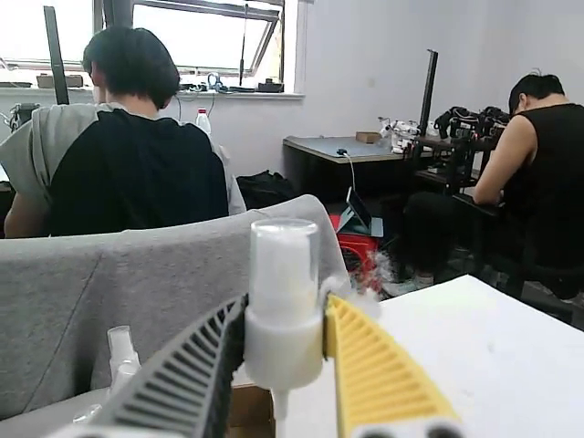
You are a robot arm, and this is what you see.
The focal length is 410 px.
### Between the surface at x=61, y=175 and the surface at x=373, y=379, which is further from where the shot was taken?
The surface at x=61, y=175

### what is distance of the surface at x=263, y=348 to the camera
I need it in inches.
Around 4.5 inches

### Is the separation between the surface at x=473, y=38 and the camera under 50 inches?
No

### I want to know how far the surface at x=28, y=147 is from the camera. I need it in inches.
Around 29.5 inches

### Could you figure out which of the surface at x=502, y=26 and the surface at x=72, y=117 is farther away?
The surface at x=502, y=26

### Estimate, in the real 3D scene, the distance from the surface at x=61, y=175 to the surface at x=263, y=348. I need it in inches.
Around 30.2 inches

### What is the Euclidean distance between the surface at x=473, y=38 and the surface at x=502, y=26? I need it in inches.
Around 8.7 inches

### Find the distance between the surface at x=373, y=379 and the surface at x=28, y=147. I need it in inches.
Around 33.2 inches

